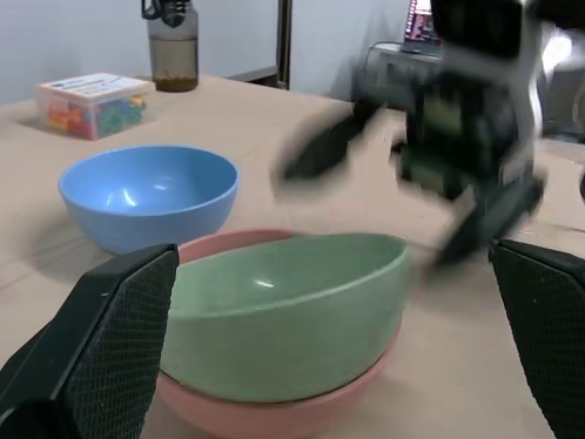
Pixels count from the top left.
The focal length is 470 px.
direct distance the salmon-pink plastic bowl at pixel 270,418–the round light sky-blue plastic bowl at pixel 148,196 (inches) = 11.6
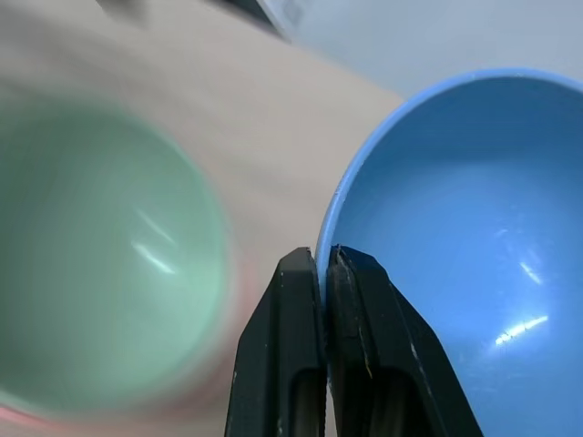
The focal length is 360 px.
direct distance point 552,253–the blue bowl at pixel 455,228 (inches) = 1.6
